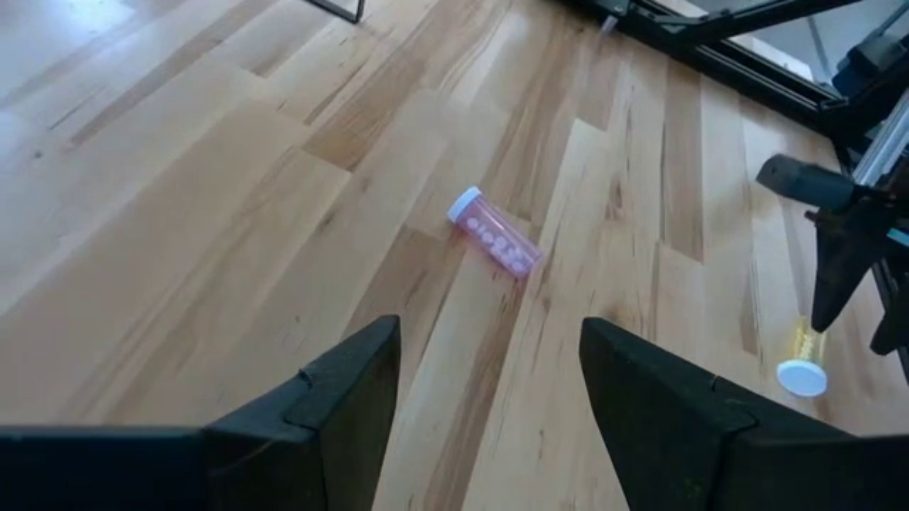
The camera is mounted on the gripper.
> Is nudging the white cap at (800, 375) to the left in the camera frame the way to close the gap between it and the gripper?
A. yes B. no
A
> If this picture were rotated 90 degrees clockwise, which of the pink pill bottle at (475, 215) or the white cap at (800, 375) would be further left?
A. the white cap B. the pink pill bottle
A
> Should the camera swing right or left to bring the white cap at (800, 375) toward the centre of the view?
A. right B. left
A
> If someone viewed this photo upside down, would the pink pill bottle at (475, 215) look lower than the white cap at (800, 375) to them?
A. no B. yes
B
